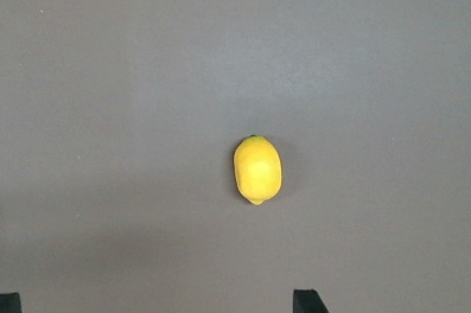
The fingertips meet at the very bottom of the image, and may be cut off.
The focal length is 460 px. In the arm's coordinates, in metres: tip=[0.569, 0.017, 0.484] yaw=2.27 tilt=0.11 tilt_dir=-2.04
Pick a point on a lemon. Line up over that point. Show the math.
Lemon: pixel (258, 159)
Where the gripper would land: (192, 168)
Offset right in the picture ~ 0.087 m
Offset up in the picture ~ 0.016 m
Picture right, in the arm's axes = (cos(yaw), sin(yaw)) = (cos(2.27), sin(2.27)) = (-0.644, 0.765)
Picture up, in the arm's axes = (-sin(yaw), cos(yaw)) = (-0.765, -0.644)
Move = offset right * picture right + offset up * picture up = 0.087 * (-0.644, 0.765) + 0.016 * (-0.765, -0.644) = (-0.068, 0.056) m
Target = tip + move = (0.569, 0.017) + (-0.068, 0.056) = (0.501, 0.073) m
Length of the move = sqrt((-0.068)**2 + 0.056**2) = 0.088 m
Already lined up (within 0.02 m)? 0.088 >= 0.02, so no
